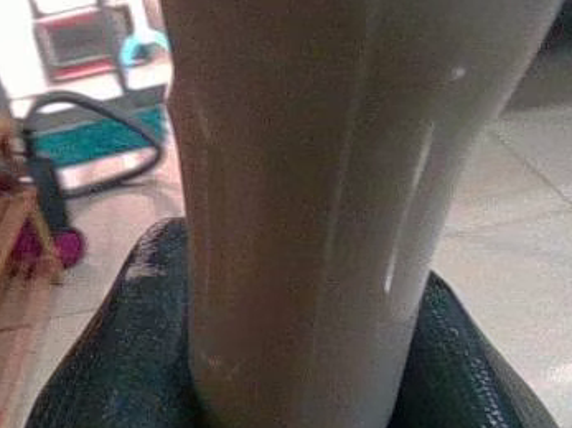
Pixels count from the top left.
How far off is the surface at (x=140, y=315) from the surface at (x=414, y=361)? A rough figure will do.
Roughly 1in.
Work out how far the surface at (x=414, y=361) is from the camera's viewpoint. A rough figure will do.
Roughly 3in.
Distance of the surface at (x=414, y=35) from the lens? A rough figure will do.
Roughly 2in.
